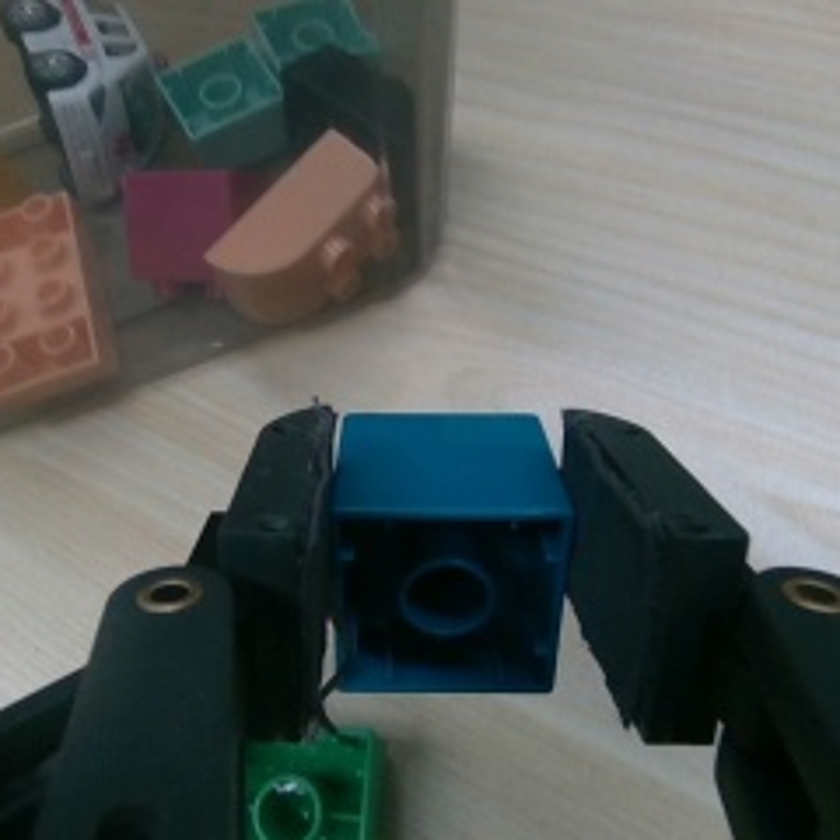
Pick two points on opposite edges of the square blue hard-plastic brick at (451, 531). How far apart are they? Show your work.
Physical size ≈ 3.9 cm
Endpoints: (451, 414), (451, 691)
Size in pixels = 691 − 414 = 277 px
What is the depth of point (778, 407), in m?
0.190
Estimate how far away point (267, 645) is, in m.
0.074
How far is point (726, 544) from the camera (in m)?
0.070
